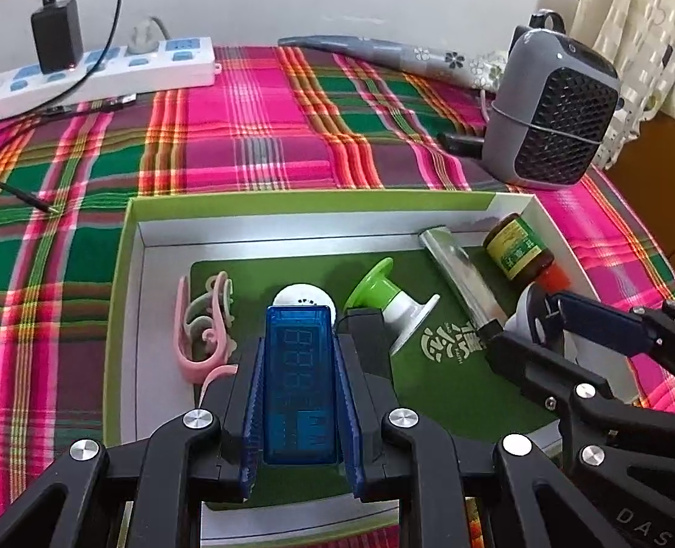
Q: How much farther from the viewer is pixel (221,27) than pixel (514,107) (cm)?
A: 20.4
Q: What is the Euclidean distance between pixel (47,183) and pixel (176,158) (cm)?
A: 9.4
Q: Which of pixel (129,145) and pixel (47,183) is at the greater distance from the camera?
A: pixel (129,145)
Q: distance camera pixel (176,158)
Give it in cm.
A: 21.5
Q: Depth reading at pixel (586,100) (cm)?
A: 21.7
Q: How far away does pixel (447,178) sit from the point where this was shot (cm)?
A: 27.1
